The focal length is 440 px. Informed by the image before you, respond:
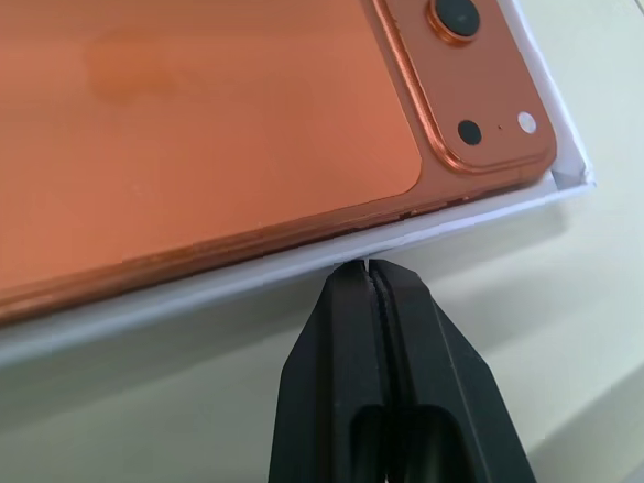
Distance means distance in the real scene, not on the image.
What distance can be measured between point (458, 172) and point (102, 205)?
76 mm

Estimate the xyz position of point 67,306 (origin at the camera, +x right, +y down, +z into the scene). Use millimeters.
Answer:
(-44, 11, 75)

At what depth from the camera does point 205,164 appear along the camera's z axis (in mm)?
83

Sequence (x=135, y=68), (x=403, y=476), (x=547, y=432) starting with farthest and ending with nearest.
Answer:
(x=547, y=432) > (x=135, y=68) > (x=403, y=476)

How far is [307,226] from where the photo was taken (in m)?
0.085

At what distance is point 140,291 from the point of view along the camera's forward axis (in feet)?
0.259

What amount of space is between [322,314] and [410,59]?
0.226ft

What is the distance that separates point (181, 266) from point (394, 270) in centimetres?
3.9

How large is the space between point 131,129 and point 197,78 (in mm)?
17

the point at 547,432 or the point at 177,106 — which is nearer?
the point at 177,106

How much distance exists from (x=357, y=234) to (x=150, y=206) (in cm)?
4.1

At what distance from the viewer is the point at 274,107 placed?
0.090m

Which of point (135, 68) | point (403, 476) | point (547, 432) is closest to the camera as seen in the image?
point (403, 476)

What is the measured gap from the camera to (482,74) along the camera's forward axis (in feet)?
0.365

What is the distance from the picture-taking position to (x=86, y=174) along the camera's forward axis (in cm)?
7.7

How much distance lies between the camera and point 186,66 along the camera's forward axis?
0.087 meters

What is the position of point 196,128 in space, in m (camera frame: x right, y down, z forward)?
(-0.024, -0.022, 0.084)

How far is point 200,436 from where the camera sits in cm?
8.6

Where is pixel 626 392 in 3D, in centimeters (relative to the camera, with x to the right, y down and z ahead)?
(9.6, 4.7, 13.3)

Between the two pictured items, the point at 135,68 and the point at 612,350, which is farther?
the point at 612,350

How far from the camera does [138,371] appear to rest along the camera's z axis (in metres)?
0.084

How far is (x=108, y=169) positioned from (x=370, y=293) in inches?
2.03

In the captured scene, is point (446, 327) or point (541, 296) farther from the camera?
point (541, 296)
